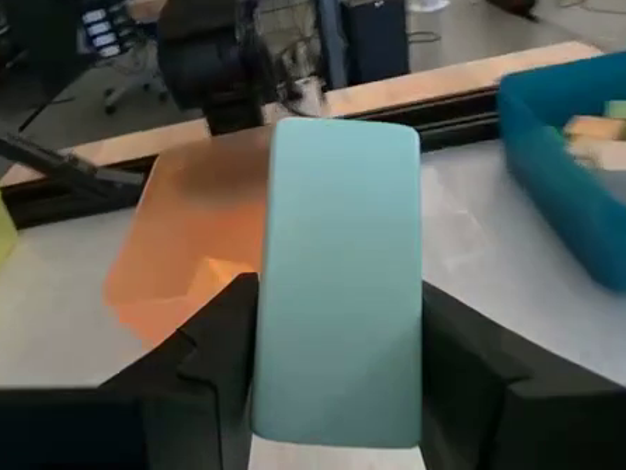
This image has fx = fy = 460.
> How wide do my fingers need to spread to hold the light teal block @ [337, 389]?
3.0 centimeters
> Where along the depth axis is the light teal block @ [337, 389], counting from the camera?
8.1 centimeters
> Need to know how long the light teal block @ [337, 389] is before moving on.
6.2 centimeters
